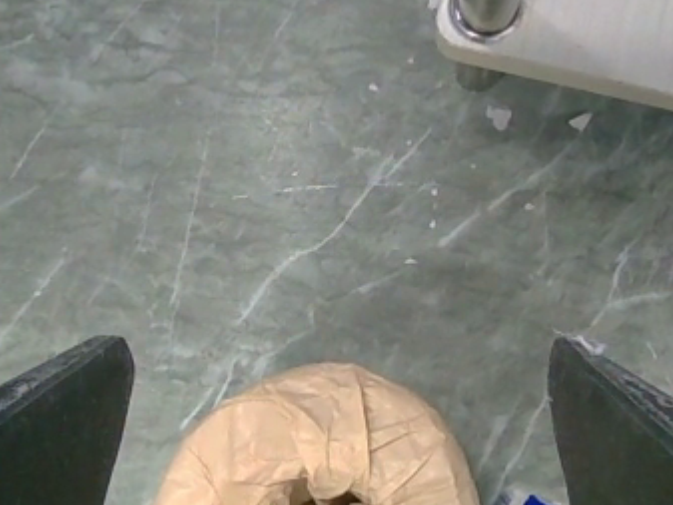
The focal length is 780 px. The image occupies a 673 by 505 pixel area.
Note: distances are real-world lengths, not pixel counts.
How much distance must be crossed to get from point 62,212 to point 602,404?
33.6 centimetres

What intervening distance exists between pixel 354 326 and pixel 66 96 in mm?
189

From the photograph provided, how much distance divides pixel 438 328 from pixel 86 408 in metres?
0.253

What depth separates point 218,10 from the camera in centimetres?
40.3

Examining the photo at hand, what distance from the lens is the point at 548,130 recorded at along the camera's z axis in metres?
0.376

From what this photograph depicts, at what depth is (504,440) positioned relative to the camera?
0.356 meters

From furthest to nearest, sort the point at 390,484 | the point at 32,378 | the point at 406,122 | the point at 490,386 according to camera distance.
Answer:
the point at 406,122, the point at 490,386, the point at 390,484, the point at 32,378

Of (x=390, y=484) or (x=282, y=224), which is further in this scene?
(x=282, y=224)

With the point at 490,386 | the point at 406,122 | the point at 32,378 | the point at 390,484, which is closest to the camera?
the point at 32,378

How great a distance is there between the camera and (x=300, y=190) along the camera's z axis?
0.384 metres

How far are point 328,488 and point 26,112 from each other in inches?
10.57

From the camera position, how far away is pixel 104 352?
0.140 meters

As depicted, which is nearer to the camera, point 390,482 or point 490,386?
point 390,482

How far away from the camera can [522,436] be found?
0.356 m

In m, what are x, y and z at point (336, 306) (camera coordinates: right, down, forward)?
(0.000, 0.026, 0.374)

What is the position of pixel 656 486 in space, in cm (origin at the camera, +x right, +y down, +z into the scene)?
(3.8, 2.8, 9.0)

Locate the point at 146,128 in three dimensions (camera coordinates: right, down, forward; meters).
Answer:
(-0.095, -0.062, 0.398)

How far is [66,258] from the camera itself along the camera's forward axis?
0.391 metres

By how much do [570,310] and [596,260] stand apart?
0.088 ft

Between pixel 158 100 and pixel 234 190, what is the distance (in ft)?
0.203

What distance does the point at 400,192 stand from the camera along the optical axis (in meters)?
0.379

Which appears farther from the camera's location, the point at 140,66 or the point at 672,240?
the point at 140,66

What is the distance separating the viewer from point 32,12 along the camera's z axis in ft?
1.359
